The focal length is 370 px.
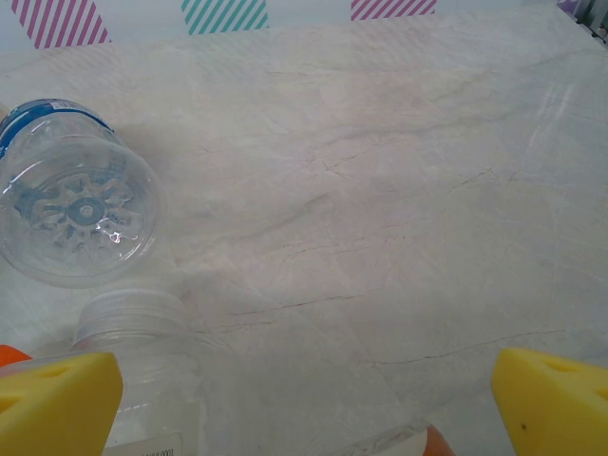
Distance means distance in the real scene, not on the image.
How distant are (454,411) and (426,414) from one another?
0.037 ft

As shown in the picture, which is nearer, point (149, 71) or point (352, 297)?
point (352, 297)

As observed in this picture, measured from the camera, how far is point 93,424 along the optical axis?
3.25 inches

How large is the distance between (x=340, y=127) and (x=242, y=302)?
0.484 feet

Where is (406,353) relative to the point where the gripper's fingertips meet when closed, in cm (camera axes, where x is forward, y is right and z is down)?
(6.8, 4.5, 1.9)

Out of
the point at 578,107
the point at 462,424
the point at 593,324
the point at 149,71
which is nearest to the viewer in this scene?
the point at 462,424

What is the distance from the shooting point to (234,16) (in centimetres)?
38.9

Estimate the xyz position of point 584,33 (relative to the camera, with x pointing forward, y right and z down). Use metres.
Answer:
(0.324, 0.250, -0.171)

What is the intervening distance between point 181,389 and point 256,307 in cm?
4.8

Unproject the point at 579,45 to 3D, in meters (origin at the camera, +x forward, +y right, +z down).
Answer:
(0.313, 0.237, -0.156)

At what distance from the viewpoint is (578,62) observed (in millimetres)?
296

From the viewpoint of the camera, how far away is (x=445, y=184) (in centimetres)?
22.3

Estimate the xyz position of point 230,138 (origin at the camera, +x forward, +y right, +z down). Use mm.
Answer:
(268, -50, -65)

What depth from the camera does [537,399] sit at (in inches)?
3.03

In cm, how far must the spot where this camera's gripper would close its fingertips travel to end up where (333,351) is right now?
7.5

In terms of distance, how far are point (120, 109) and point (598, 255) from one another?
1.109ft

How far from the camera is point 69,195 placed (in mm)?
147

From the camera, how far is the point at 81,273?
0.163 m

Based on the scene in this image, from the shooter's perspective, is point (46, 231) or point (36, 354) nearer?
point (46, 231)

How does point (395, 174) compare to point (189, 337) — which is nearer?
point (189, 337)

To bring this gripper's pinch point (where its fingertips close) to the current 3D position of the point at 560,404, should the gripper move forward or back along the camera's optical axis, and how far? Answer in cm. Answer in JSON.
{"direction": "back", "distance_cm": 2.3}

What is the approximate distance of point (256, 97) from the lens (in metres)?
0.300

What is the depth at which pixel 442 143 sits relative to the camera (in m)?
0.246

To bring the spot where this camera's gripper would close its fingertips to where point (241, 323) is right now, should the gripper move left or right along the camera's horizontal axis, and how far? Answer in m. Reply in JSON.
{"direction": "left", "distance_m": 0.029}

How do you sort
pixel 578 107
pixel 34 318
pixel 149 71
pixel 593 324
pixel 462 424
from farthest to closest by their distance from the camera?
pixel 149 71 → pixel 578 107 → pixel 34 318 → pixel 593 324 → pixel 462 424

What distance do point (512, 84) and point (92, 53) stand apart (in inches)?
15.39
